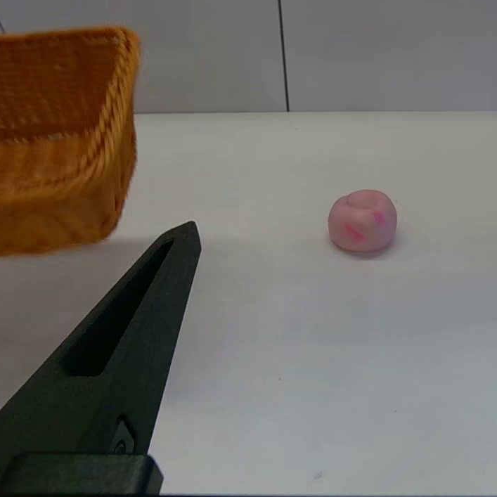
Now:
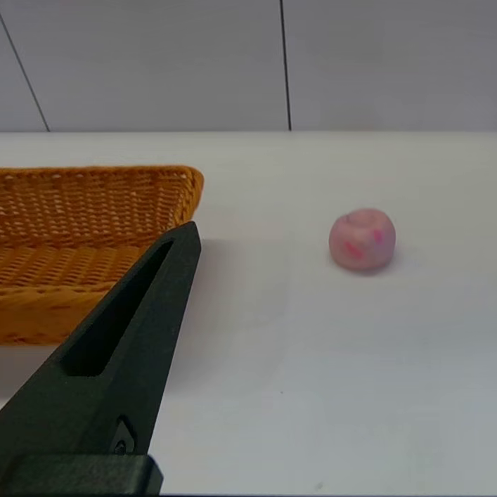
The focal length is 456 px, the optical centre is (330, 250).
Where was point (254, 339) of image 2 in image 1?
[251, 325]
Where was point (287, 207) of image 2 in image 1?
[284, 190]
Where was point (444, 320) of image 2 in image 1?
[448, 305]
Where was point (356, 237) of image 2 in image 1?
[356, 219]
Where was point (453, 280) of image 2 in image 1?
[457, 263]
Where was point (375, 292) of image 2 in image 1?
[376, 276]
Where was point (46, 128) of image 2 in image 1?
hidden
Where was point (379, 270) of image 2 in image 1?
[380, 253]
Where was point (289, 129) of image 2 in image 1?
[285, 111]
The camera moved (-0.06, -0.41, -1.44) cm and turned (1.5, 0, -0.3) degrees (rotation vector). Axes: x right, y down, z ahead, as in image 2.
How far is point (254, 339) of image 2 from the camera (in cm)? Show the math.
Same point in image 1: (251, 325)
Lens distortion: small
With the camera's turn undone = (251, 325) rotated by (-1.5, 0, 0.3) degrees = (250, 337)
Disparity in x = 250 - 254 = -4 px, too small to triangulate
Estimated depth: about 37.1 cm
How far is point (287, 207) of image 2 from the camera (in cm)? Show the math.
Same point in image 1: (284, 190)
Lens distortion: small
With the camera's turn undone = (284, 190) rotated by (-1.5, 0, 0.3) degrees = (284, 202)
Disparity in y = 202 - 207 = -5 px, too small to triangulate
Estimated depth: about 52.2 cm
